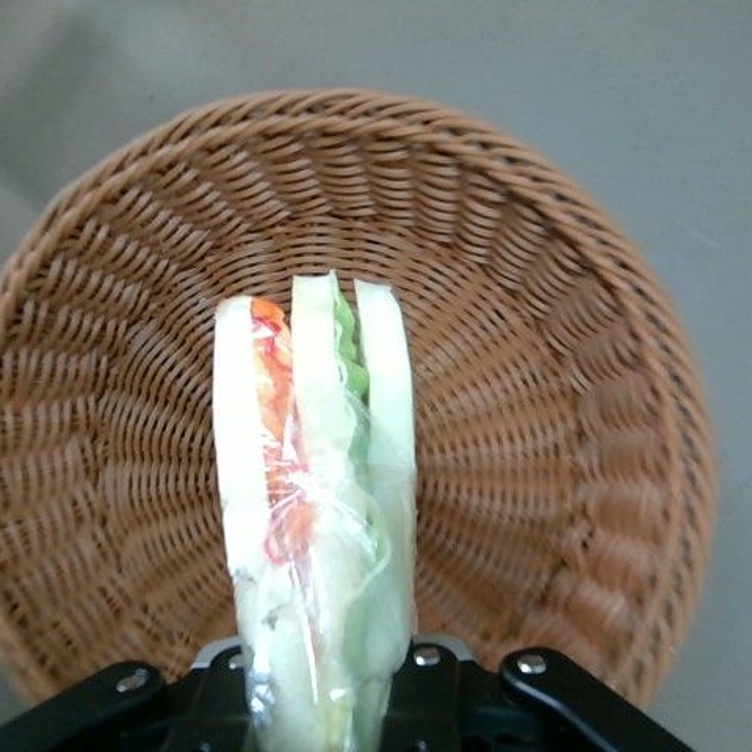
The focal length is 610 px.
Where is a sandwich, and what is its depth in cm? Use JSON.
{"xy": [317, 500], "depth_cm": 12.9}
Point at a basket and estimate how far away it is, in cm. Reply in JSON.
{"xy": [544, 390], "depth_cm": 26.1}
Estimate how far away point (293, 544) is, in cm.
12.4
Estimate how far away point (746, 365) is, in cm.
26.6
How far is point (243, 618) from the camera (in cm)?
11.9
